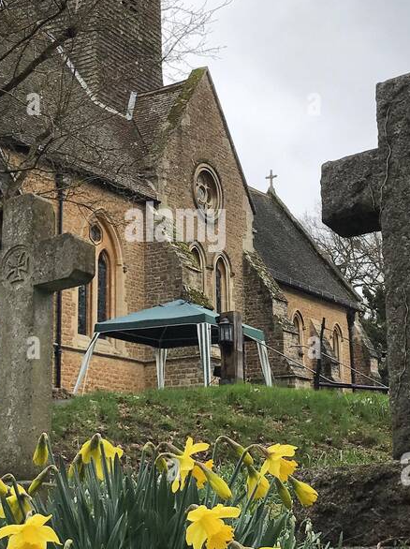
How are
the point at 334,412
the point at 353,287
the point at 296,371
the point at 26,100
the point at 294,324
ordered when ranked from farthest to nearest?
the point at 353,287 > the point at 294,324 > the point at 296,371 > the point at 26,100 > the point at 334,412

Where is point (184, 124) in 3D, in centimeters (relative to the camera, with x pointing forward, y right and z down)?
(2707, -57, -420)

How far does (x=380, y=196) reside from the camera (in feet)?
18.2

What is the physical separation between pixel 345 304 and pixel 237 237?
9.35 m

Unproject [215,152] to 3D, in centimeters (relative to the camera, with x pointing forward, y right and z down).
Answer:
(2859, 31, -361)

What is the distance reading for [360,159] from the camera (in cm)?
569

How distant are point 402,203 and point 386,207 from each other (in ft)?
0.37

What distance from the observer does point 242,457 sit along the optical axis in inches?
113

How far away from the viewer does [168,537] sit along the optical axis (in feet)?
8.08

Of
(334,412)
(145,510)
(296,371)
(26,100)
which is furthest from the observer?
(296,371)

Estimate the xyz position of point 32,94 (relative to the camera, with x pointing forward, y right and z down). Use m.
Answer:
(17.94, -3.22, -3.36)

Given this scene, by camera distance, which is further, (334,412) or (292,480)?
(334,412)

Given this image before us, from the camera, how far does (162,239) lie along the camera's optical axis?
2513cm

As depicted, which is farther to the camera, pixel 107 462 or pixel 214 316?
pixel 214 316

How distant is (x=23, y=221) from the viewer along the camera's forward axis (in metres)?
7.98

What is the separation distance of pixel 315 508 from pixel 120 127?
2294cm

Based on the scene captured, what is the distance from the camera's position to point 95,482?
2760 millimetres

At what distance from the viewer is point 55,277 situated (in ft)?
25.5

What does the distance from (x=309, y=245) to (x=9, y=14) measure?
2627 centimetres

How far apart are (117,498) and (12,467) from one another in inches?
212

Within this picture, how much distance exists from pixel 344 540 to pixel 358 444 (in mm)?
7905

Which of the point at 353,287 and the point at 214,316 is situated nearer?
the point at 214,316

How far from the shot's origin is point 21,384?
25.8 ft
